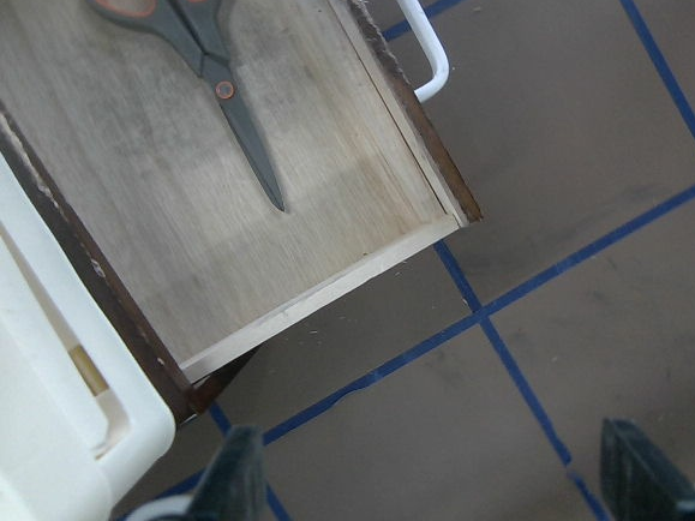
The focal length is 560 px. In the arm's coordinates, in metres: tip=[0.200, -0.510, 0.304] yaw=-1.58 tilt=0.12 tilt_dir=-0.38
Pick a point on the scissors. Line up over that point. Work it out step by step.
Scissors: at (177, 11)
Spot straight below the gripper: (389, 304)
Offset right in the image ~ -0.129 m
Offset up in the image ~ 0.198 m
Image right, in the arm's axes = (cos(yaw), sin(yaw)) = (cos(-1.58), sin(-1.58)) = (-0.009, -1.000)
Image up, in the arm's axes = (-sin(yaw), cos(yaw)) = (1.000, -0.009)
Move = offset right * image right + offset up * image up = -0.129 * (-0.009, -1.000) + 0.198 * (1.000, -0.009) = (0.199, 0.127) m
Target = tip + move = (0.200, -0.510) + (0.199, 0.127) = (0.399, -0.383) m
Distance to move = sqrt(0.199**2 + 0.127**2) = 0.236 m
Lined up to begin with (within 0.02 m)? 0.236 >= 0.02, so no
